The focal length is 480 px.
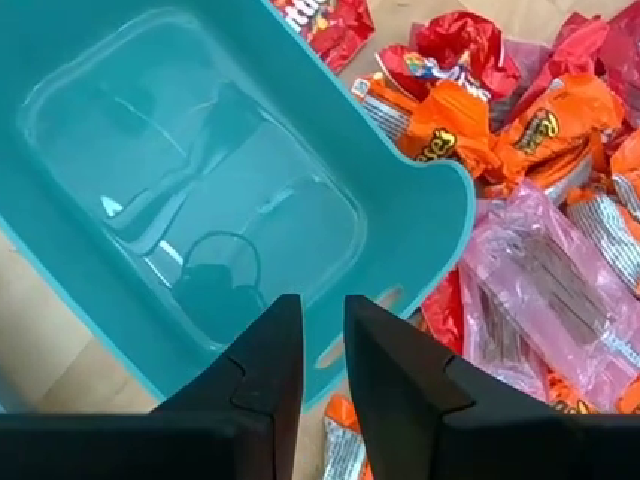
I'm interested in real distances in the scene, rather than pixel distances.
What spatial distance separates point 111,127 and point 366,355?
0.203 meters

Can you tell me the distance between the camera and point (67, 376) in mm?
224

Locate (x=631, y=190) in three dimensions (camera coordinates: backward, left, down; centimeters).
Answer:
(-27.4, -17.0, -2.7)

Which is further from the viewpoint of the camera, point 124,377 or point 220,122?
point 220,122

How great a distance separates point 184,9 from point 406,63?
124 millimetres

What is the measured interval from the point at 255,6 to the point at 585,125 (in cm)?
18.2

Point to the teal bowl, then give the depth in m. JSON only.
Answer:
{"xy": [178, 185], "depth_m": 0.244}

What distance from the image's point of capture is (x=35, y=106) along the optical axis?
0.231 meters

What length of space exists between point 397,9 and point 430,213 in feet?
0.488

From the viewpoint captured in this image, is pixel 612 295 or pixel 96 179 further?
pixel 612 295

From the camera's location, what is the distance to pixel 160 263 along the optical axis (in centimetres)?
23.7

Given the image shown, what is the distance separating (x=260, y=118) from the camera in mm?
259

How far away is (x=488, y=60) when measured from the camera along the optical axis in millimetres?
267

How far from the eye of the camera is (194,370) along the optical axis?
0.711 ft

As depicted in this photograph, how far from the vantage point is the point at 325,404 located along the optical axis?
25.2 cm

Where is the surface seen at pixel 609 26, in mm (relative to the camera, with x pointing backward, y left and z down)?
(-307, -178, -132)

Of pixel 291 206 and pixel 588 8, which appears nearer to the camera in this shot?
pixel 291 206

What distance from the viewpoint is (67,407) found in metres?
0.222
